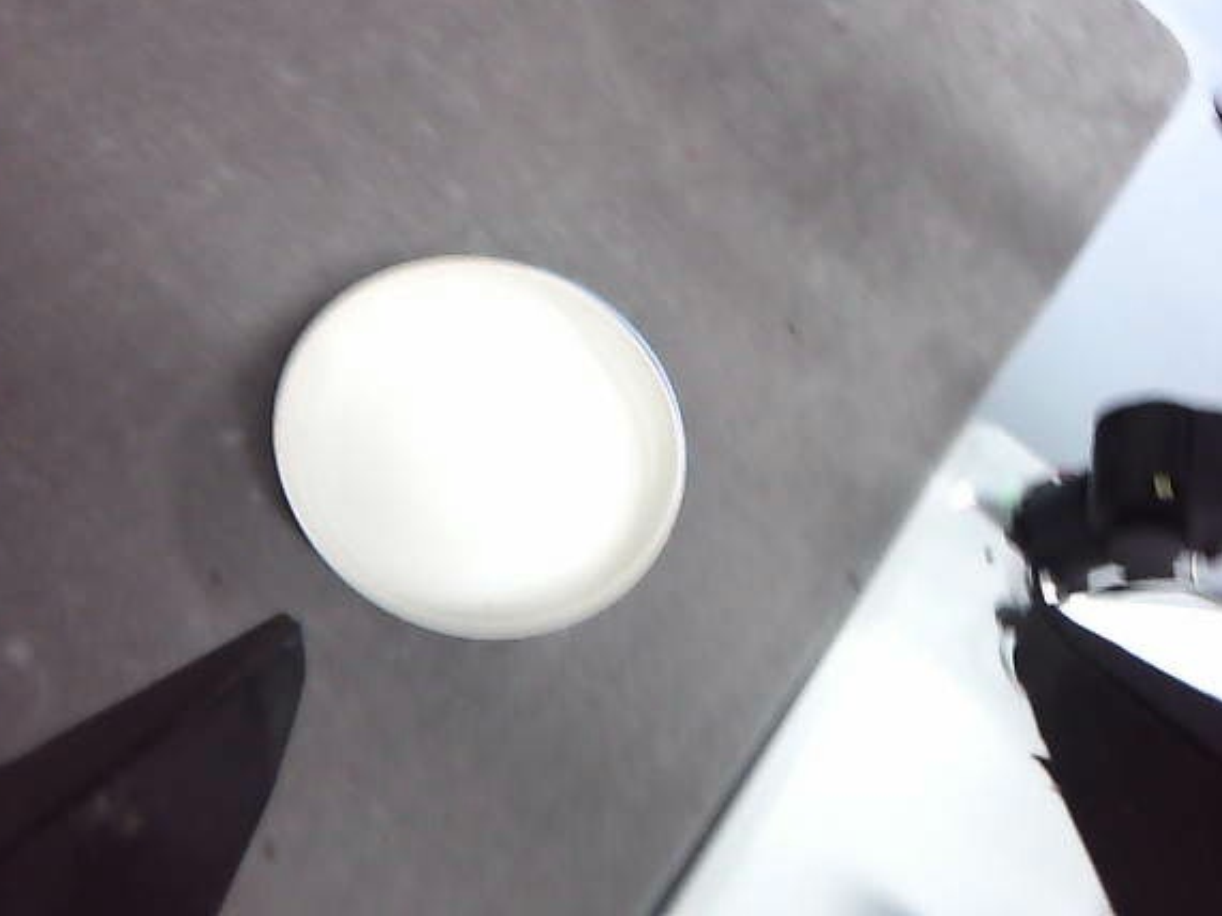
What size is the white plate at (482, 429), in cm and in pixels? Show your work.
Actual size ≈ 20.1 cm
Edges: (275, 447), (683, 447)
Size in pixels = 683 − 275 = 408 px
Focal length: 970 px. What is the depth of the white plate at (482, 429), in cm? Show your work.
Distance from the camera = focal length × actual size ÷ size in pixels = 970 × 20.1 ÷ 408 = 47.8 cm
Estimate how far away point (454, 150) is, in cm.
57.1
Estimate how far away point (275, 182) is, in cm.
52.7
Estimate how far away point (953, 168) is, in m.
0.698
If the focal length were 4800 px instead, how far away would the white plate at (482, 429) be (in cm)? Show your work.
Distance from the camera = focal length × actual size ÷ size in pixels = 4800 × 20.1 ÷ 408 = 236.5 cm
